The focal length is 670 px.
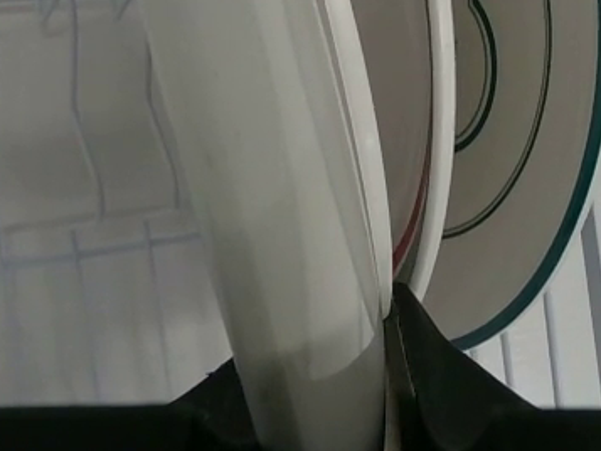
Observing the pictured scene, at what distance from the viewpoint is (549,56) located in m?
0.162

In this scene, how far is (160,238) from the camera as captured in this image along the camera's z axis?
31.9 centimetres

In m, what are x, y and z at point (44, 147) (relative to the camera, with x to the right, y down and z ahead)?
(-0.115, -0.036, 0.310)

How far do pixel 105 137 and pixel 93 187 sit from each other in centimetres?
2.4

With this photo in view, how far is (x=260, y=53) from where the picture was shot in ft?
0.218

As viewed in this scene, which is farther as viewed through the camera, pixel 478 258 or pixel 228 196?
pixel 478 258

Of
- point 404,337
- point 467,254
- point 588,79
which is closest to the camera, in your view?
point 404,337

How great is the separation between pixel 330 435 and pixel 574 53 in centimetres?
11.3

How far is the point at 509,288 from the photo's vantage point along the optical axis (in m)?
0.177

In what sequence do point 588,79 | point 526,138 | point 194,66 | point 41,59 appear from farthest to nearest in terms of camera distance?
point 41,59
point 526,138
point 588,79
point 194,66

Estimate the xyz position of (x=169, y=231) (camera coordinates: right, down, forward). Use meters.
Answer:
(-0.061, 0.003, 0.320)

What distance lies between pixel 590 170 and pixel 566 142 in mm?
11

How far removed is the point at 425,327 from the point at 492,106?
0.103 m

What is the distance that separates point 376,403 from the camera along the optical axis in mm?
95

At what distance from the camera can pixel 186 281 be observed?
32.1 cm

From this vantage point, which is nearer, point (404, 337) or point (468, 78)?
point (404, 337)

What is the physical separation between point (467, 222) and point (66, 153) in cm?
19.6

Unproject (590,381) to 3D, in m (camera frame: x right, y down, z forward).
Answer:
(0.161, 0.087, 0.358)

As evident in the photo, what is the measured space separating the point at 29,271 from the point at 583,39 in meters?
0.257

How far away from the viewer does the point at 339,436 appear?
0.085m

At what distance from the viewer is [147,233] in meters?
0.315

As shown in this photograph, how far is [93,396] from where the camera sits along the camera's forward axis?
0.317m

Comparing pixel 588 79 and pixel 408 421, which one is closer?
pixel 408 421
